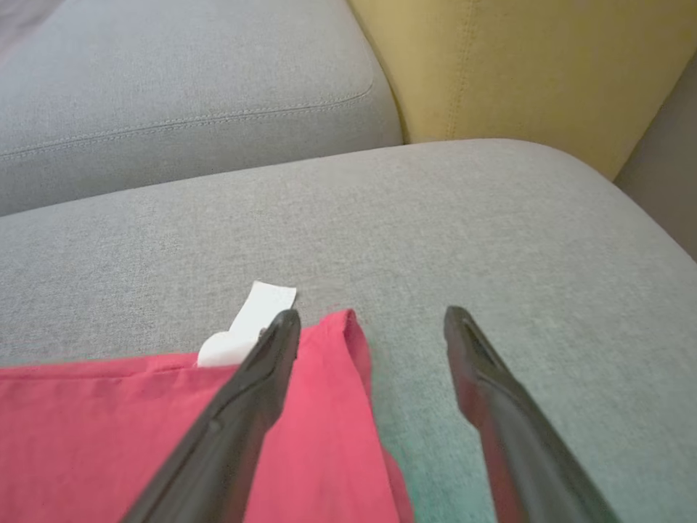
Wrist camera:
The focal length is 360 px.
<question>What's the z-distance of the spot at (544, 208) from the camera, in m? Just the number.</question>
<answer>0.250</answer>
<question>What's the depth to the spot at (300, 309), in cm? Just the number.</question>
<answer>19.2</answer>
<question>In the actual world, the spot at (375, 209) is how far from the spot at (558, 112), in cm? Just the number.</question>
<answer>29.3</answer>
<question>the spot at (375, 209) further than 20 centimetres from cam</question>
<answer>yep</answer>
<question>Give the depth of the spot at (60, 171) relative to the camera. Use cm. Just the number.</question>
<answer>42.0</answer>
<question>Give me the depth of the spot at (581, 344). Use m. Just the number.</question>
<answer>0.175</answer>
